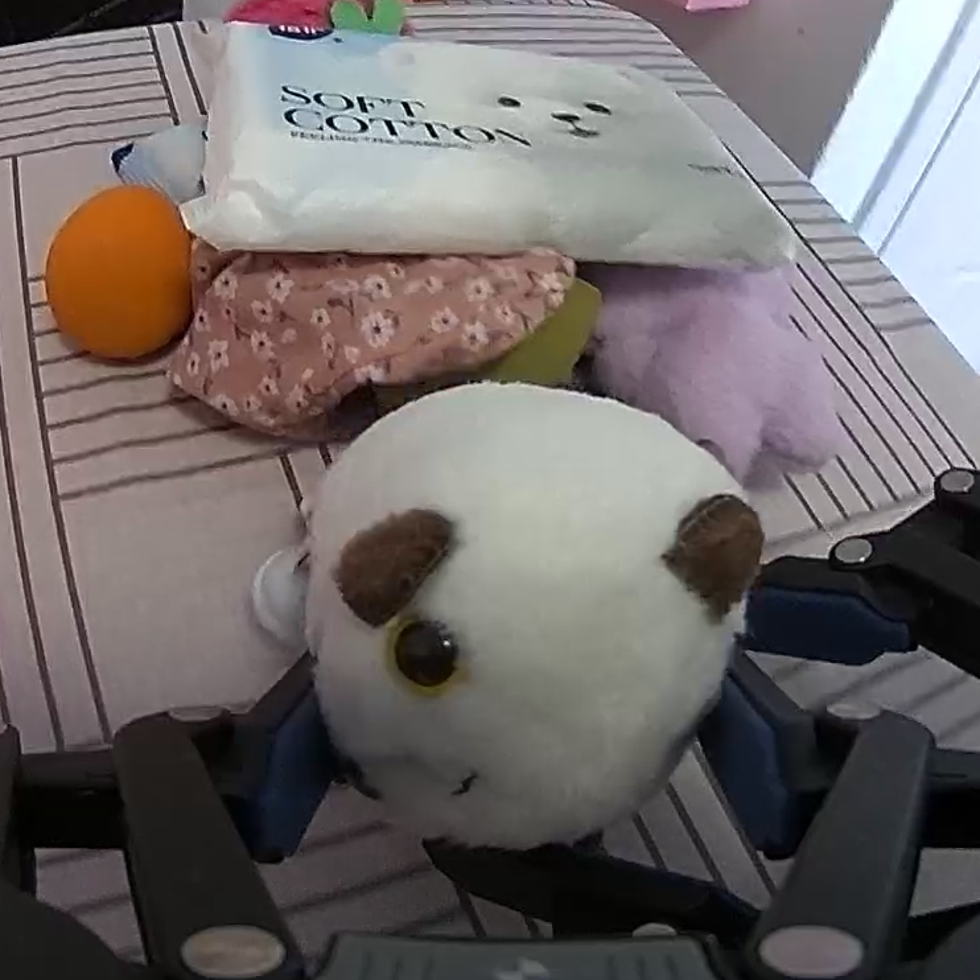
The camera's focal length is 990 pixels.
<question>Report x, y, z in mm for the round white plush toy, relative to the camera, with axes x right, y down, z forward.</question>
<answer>[2, 16, 120]</answer>
